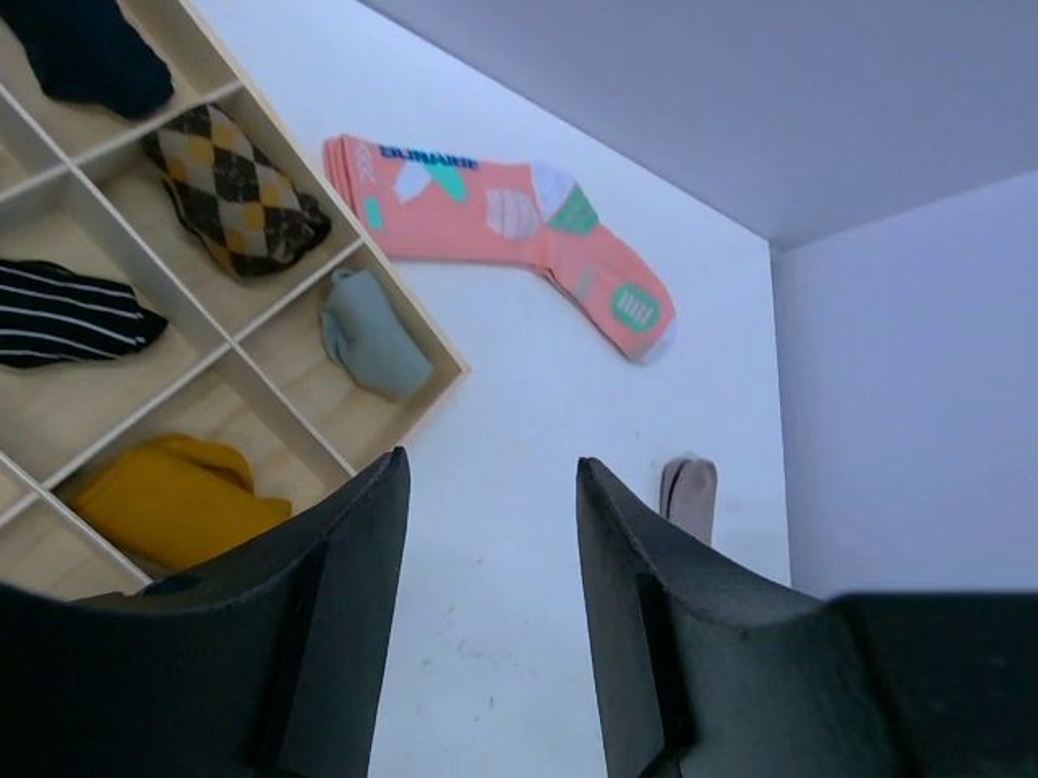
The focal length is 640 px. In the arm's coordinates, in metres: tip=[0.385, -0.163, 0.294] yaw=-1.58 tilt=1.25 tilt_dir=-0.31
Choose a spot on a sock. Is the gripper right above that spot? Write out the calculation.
Sock: at (430, 206)
Spot straight below the gripper: (202, 510)
Offset right in the picture ≈ 0.137 m
Offset up in the picture ≈ 0.235 m
Picture right, in the arm's axes = (cos(yaw), sin(yaw)) = (cos(-1.58), sin(-1.58)) = (-0.009, -1.000)
Picture up, in the arm's axes = (-sin(yaw), cos(yaw)) = (1.000, -0.009)
Move = offset right × picture right + offset up × picture up = 0.137 × (-0.009, -1.000) + 0.235 × (1.000, -0.009) = (0.234, -0.139) m
New position = tip + move = (0.385, -0.163) + (0.234, -0.139) = (0.619, -0.302) m
Length of the move = √(0.234² + (-0.139)²) = 0.272 m
Lined up (within 0.02 m)? 0.272 ≥ 0.02, so no
